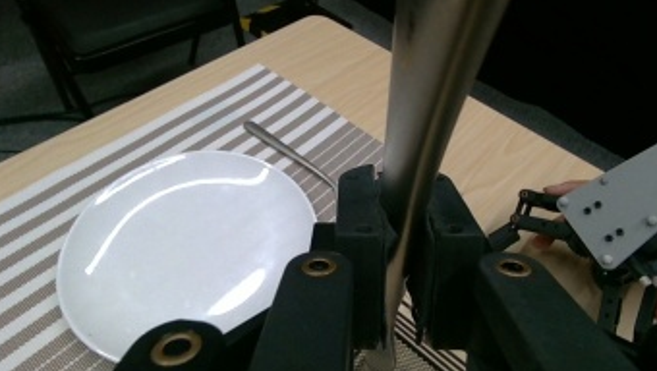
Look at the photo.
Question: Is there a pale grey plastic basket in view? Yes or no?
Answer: no

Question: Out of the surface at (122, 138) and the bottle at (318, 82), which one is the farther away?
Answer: not in frame

